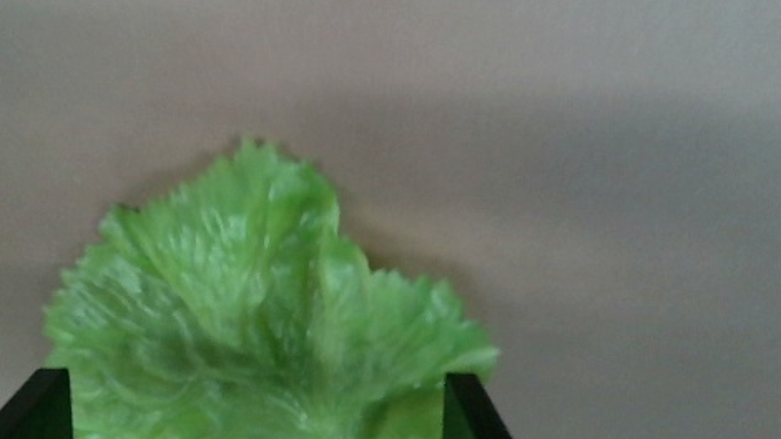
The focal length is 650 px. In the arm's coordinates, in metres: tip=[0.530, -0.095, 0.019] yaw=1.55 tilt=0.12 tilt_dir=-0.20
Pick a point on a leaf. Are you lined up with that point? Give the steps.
Leaf: at (260, 374)
Spot straight below the gripper: (265, 367)
Gap right in the image ≈ -0.002 m
Gap up in the image ≈ -0.002 m
Image right, in the arm's axes = (cos(yaw), sin(yaw)) = (cos(1.55), sin(1.55)) = (0.021, 1.000)
Image up, in the arm's axes = (-sin(yaw), cos(yaw)) = (-1.000, 0.021)
Move = gap right × image right + gap up × image up = -0.002 × (0.021, 1.000) + (-0.002) × (-1.000, 0.021) = (0.002, -0.002) m
Goal = tip + move = (0.530, -0.095) + (0.002, -0.002) = (0.532, -0.097) m
Length of the move = √(0.002² + (-0.002)²) = 0.003 m
Lined up (within 0.02 m)? 0.003 < 0.02, so yes
